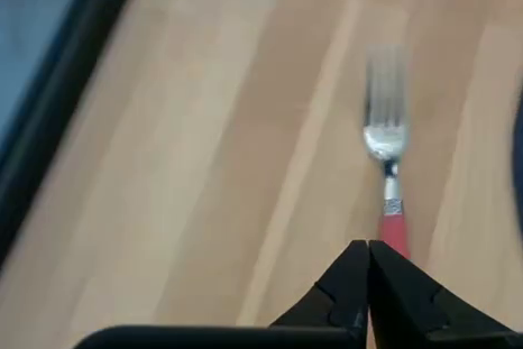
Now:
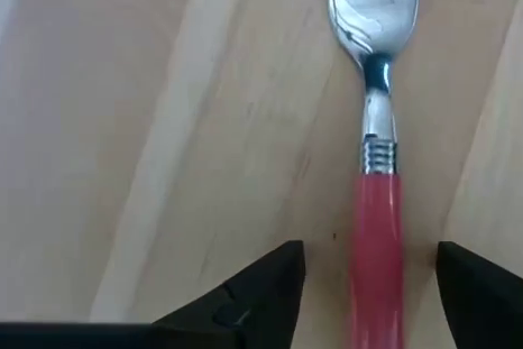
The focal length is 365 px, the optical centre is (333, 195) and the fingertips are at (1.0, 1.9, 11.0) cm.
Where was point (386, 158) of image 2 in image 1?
[397, 208]
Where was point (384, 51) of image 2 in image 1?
[393, 158]
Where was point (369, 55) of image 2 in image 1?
[387, 160]
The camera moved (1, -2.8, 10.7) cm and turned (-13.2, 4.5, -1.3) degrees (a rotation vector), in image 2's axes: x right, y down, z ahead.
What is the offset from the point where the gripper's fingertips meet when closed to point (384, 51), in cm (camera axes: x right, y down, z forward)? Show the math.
Same point in image 1: (393, 158)
Lens distortion: small, but the parallax is too slight for a reliable depth
Depth ≈ 10.7 cm
Right of the camera = (x - centre x) · depth / focal length = (384 - 333) · 10.7 / 365 = 1.5 cm
Down from the camera = (y - centre y) · depth / focal length = (51 - 195) · 10.7 / 365 = -4.2 cm
Offset = (right, down, depth) - fingertips = (1.5, -4.2, 10.7) - (1.0, 1.9, 11.0) = (0.5, -6.1, -0.3) cm
Between the fingers? no
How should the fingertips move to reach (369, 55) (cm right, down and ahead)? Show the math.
Same point in image 1: (387, 160)
Lens distortion: small, but the parallax is too slight for a reliable depth
Depth ≈ 10.7 cm
Right of the camera = (x - centre x) · depth / focal length = (369 - 333) · 10.7 / 365 = 1.1 cm
Down from the camera = (y - centre y) · depth / focal length = (55 - 195) · 10.7 / 365 = -4.1 cm
Offset = (right, down, depth) - fingertips = (1.1, -4.1, 10.7) - (1.0, 1.9, 11.0) = (0.1, -6.0, -0.3) cm
Between the fingers? no
